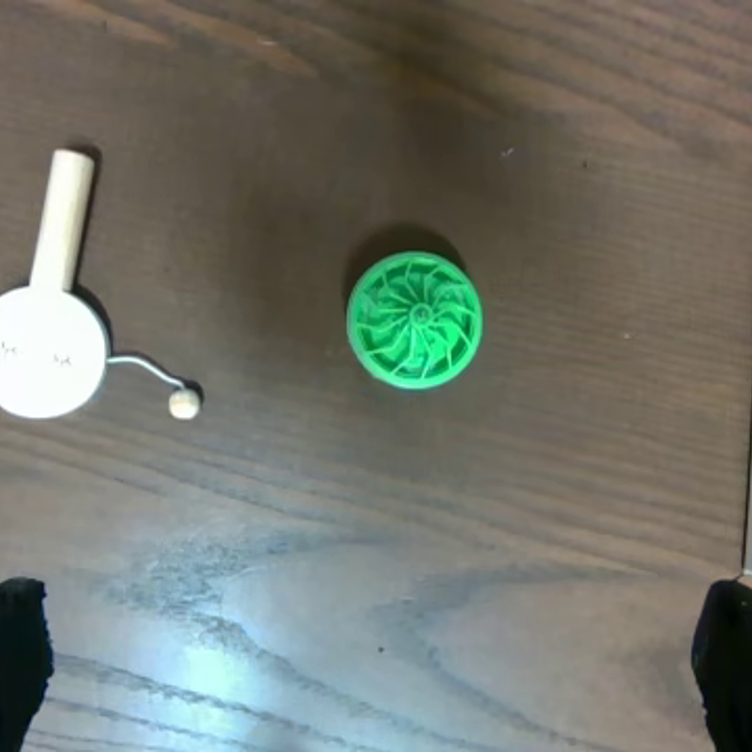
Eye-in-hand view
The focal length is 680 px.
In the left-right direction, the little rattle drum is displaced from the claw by 12.3 cm to the left.
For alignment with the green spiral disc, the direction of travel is right.
